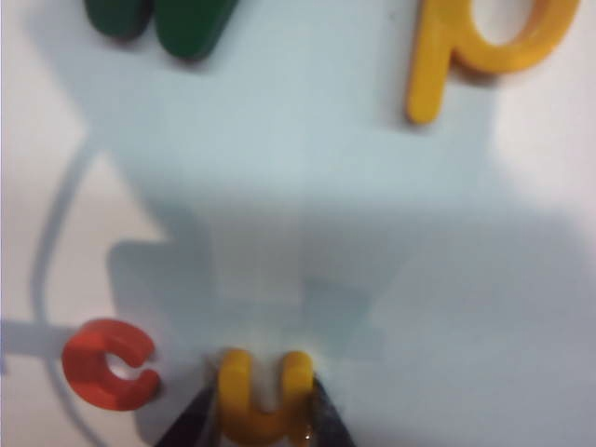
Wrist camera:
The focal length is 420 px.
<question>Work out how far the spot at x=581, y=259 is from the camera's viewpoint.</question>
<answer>80 mm</answer>
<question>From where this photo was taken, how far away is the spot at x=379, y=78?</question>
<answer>73 mm</answer>
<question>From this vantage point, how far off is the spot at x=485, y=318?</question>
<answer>87 mm</answer>
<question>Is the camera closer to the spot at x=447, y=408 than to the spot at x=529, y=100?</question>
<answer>no</answer>
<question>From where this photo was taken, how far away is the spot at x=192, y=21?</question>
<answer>70 mm</answer>
